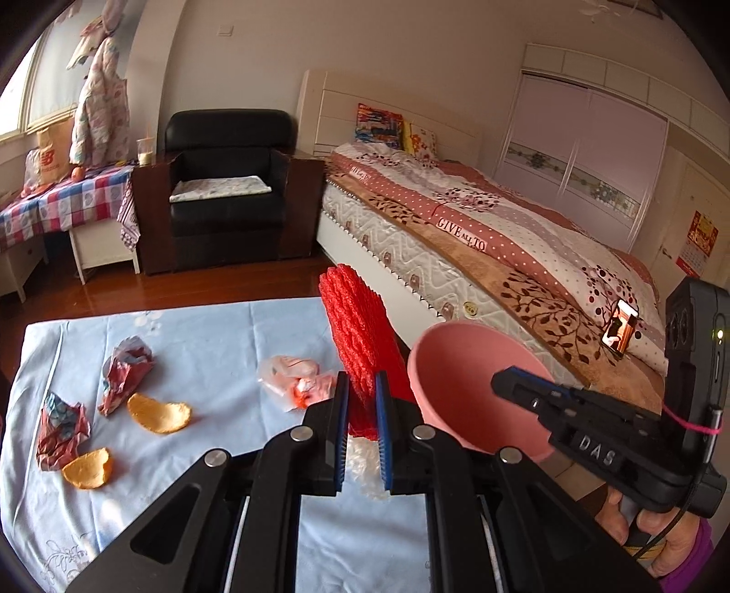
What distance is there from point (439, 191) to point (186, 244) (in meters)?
1.125

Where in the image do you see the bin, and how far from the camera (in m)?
(465,392), 0.439 m

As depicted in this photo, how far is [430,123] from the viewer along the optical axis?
6.196 feet

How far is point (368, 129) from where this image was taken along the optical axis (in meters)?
1.619

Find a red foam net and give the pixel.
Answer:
(361, 338)

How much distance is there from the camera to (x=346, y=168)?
1.229m

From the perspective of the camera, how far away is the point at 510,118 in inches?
90.90

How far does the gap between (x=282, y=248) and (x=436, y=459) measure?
1.423 metres

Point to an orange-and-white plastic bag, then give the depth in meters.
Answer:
(297,381), 0.259 meters

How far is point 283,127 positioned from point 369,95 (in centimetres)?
66.4

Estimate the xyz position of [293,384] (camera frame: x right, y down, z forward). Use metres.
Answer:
(-0.068, 0.072, 0.259)

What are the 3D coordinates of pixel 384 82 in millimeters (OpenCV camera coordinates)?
(152, -1666, 1561)

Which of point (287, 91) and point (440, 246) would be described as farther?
point (287, 91)

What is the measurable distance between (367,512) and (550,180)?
313.3 cm

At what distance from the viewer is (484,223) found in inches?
28.13

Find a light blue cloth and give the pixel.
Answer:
[219, 329]

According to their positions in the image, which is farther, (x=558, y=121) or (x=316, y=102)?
(x=558, y=121)

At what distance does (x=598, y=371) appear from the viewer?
41.4 cm

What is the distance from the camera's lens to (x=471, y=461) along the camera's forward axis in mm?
68

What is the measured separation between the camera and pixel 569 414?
10.0cm

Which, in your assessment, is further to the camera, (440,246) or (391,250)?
(391,250)
